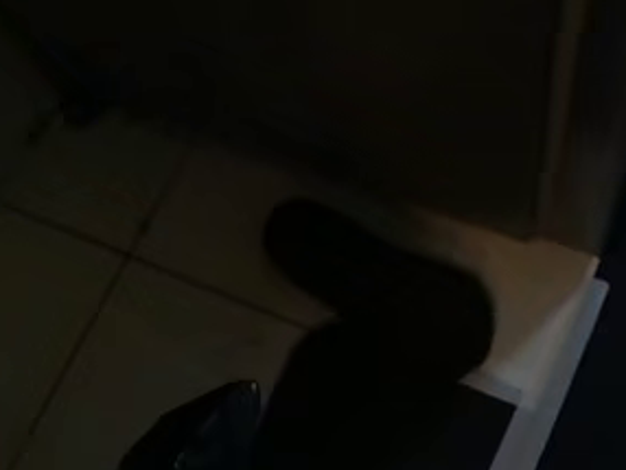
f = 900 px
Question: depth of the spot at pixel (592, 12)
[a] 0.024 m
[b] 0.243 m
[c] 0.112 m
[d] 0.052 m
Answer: b

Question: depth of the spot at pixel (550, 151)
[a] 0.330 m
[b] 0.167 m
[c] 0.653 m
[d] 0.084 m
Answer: a

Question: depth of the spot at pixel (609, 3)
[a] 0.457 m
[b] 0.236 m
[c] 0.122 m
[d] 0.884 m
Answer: b

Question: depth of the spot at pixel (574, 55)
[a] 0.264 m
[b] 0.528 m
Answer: a

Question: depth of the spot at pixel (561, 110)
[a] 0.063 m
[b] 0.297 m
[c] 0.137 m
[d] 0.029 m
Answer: b

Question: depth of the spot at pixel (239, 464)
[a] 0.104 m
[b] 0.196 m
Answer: a

